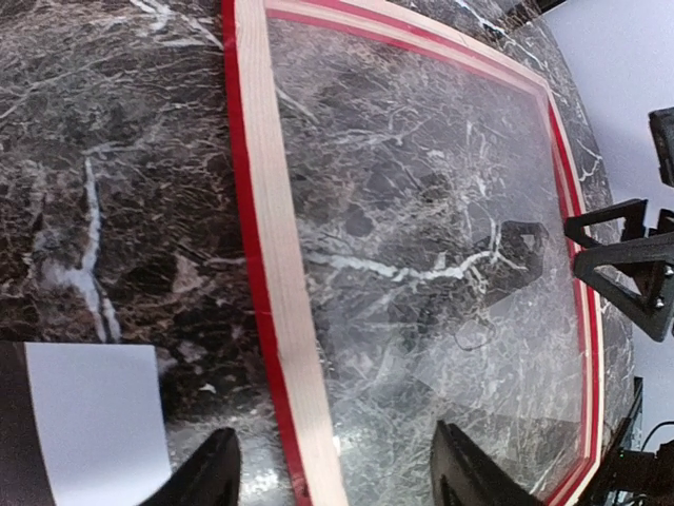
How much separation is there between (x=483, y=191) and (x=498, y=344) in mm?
106

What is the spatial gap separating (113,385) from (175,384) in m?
0.026

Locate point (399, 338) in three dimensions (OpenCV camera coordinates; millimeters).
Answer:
(37, 43, 179)

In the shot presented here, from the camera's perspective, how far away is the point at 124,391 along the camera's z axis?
0.339 feet

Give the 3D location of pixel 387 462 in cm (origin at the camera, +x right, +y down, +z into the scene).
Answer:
(3.1, 10.8, 16.4)

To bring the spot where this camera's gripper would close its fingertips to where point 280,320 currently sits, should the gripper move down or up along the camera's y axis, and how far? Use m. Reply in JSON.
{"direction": "up", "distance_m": 0.030}

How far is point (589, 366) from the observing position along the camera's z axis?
308 millimetres

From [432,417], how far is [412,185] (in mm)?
132

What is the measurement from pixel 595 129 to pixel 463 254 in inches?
19.40

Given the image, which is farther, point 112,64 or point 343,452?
point 343,452

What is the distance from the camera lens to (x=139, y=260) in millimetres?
123

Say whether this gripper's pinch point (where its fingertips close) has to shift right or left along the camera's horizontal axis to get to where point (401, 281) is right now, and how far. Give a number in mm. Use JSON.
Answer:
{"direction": "right", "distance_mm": 36}

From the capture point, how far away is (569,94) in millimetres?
406

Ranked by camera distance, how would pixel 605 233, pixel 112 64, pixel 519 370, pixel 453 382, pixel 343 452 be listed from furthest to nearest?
pixel 605 233 → pixel 519 370 → pixel 453 382 → pixel 343 452 → pixel 112 64

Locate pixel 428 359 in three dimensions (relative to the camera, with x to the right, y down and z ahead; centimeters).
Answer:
(5.5, 5.8, 18.6)

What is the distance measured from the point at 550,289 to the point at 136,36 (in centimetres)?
34.0

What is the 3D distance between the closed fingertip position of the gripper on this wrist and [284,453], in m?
0.058

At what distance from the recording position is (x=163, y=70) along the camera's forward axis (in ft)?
0.444

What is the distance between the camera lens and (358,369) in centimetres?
16.4

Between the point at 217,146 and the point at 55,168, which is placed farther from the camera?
the point at 217,146

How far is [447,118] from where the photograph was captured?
22.7cm

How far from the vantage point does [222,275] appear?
0.455ft

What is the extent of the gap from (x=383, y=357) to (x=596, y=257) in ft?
0.482

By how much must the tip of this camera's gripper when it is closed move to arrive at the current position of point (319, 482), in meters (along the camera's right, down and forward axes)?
(-0.006, 0.037, 0.032)

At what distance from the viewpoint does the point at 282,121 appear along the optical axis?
0.162 m

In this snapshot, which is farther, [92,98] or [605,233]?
[605,233]

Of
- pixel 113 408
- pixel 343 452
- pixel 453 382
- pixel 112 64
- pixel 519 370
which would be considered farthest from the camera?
pixel 519 370
